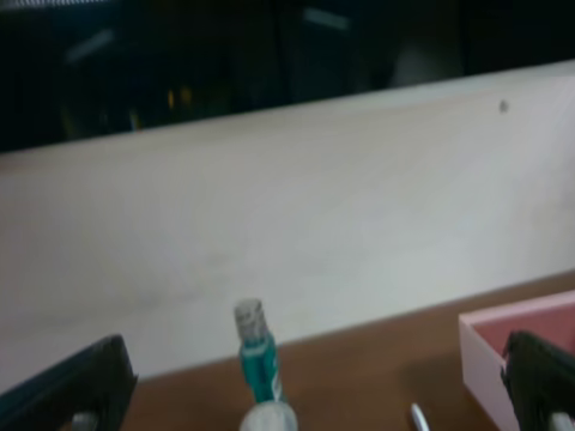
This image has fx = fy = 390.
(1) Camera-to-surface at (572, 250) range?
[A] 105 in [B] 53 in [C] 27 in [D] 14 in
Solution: C
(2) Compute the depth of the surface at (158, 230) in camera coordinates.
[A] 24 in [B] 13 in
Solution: A
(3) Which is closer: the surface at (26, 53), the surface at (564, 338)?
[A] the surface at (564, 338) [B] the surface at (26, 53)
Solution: A
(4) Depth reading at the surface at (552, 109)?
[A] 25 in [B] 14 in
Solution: A
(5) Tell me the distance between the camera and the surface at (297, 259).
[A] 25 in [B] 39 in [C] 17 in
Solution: A
